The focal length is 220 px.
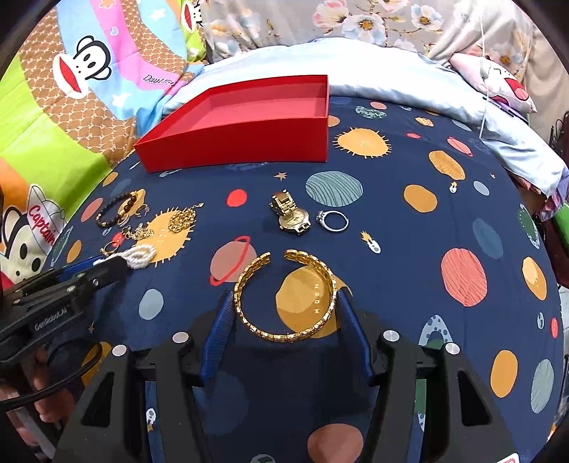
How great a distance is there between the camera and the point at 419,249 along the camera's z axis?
5.53 inches

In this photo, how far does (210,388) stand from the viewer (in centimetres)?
10.2

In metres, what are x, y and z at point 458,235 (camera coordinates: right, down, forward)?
(0.143, -0.004, 0.143)

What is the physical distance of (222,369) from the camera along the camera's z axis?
0.357 ft

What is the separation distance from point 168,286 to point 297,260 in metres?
0.099

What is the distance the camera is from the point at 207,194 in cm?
20.4

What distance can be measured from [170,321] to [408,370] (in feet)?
0.466

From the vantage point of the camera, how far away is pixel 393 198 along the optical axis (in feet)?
0.568

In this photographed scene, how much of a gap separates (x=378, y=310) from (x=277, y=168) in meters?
0.158

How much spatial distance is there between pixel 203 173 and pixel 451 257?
0.827 feet

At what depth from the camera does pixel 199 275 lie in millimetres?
151

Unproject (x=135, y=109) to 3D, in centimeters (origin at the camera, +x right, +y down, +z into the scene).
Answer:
(-33.6, -29.2, 34.3)

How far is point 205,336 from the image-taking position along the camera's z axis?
7.4 cm

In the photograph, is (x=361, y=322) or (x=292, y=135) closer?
(x=361, y=322)

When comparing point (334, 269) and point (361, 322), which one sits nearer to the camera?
point (361, 322)

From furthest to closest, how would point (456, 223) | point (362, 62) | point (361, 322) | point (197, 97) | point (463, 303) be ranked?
1. point (362, 62)
2. point (197, 97)
3. point (456, 223)
4. point (463, 303)
5. point (361, 322)

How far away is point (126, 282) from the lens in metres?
0.151
